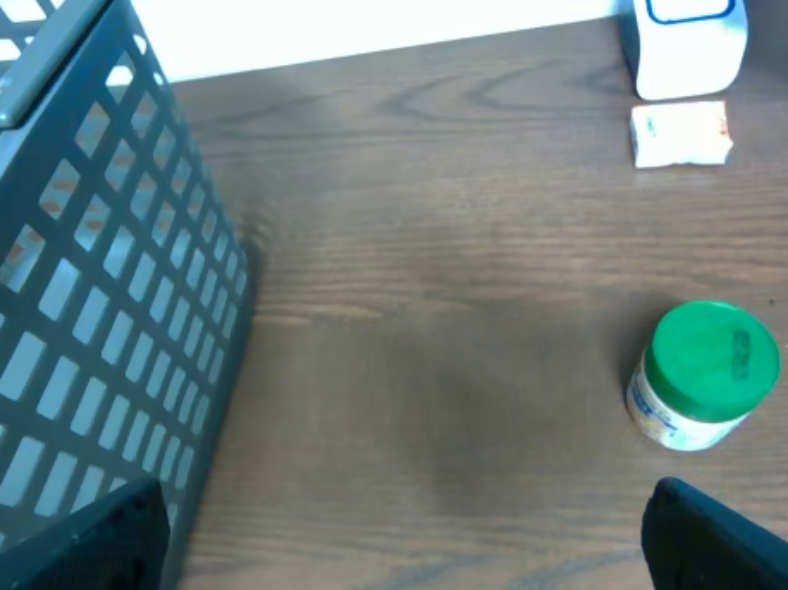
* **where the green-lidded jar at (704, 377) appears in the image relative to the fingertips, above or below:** Above
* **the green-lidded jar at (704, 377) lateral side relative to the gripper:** Right
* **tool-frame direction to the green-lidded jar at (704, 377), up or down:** Down
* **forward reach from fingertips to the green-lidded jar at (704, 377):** 18.0 cm
